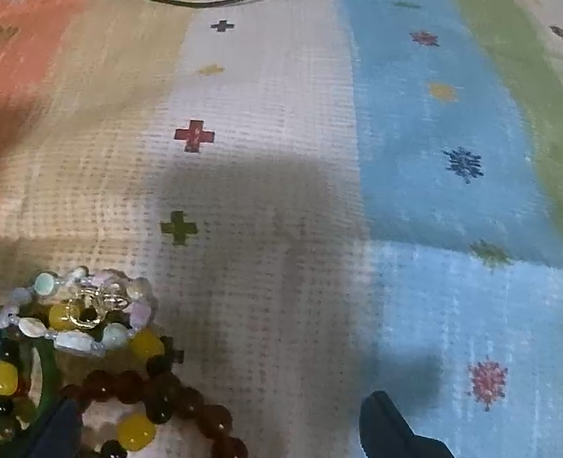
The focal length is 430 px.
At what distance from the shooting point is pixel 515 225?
0.196 meters

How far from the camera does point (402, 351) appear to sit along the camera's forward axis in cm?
15.9

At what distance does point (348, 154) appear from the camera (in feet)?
0.698

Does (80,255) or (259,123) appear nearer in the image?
(80,255)

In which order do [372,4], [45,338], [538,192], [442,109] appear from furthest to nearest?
1. [372,4]
2. [442,109]
3. [538,192]
4. [45,338]

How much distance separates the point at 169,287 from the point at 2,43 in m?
0.265

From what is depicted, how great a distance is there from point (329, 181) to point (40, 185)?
146mm

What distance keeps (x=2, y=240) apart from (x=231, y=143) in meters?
0.126

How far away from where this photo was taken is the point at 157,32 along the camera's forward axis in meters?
0.264

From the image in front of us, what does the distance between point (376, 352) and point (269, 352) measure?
42mm

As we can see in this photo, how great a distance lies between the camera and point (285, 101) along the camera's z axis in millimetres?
229

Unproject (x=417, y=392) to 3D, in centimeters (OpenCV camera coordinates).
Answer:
(5.6, 6.2, 15.3)

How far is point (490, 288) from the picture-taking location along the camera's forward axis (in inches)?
6.86

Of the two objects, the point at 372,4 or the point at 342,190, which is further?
the point at 372,4

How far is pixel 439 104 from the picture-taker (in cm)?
23.8

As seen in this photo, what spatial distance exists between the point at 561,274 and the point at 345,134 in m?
0.135

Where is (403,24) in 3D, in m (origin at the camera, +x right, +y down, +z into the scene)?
(0.094, -0.155, 0.284)

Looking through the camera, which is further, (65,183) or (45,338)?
(65,183)

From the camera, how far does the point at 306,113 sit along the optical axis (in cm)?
22.5

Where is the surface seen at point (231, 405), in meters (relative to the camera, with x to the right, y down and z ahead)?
(-0.018, 0.066, 0.149)

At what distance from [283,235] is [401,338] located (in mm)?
64

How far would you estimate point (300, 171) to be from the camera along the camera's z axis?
20.3 centimetres

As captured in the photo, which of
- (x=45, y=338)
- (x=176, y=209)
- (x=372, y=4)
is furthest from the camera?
(x=372, y=4)
